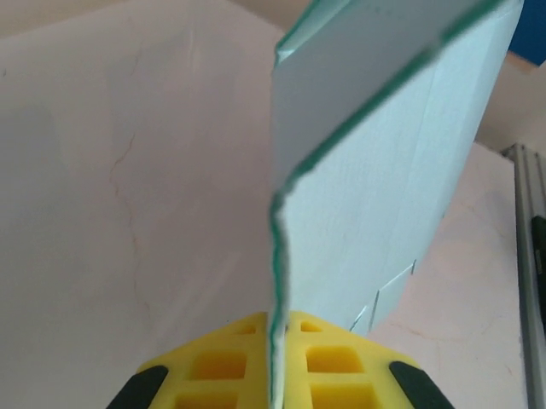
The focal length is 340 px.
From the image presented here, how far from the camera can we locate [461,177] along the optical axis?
0.528 metres

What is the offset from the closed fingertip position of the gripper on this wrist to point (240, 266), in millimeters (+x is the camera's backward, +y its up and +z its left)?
(-228, -25, 33)

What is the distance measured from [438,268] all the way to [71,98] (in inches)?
18.61

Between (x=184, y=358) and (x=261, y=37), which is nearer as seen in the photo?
(x=184, y=358)

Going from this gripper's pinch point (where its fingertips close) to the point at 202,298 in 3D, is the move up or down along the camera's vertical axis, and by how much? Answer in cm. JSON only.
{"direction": "down", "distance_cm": 4.8}

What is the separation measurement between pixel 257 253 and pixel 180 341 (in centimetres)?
10.8

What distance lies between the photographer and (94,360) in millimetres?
242

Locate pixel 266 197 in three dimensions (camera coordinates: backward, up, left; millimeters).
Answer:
(-383, 8, 8)

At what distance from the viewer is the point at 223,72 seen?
19.83 inches

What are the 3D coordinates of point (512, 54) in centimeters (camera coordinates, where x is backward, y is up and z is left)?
(-58.2, 26.2, -41.8)

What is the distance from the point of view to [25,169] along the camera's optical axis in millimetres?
313

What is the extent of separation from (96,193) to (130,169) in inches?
1.73

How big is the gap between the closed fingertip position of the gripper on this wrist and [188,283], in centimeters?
22.0

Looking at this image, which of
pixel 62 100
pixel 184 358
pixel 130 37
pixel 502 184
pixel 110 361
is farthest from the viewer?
pixel 502 184

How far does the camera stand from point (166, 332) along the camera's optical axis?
0.267 meters

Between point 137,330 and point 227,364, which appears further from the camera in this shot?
point 137,330

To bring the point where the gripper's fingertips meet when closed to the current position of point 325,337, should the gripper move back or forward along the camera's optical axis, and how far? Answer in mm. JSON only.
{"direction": "back", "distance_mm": 19}

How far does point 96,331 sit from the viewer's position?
0.253 meters

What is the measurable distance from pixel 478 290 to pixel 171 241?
357mm

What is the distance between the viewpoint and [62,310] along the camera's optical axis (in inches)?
10.00

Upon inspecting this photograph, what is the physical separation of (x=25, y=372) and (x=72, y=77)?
0.331 m

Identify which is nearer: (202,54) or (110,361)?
(110,361)

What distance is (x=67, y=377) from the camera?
231 millimetres

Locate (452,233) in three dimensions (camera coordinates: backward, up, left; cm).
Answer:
(-44.3, -4.0, -23.8)

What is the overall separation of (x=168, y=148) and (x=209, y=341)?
1.112ft

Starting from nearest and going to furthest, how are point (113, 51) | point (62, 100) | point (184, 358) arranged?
point (184, 358) < point (62, 100) < point (113, 51)

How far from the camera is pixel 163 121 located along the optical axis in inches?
15.94
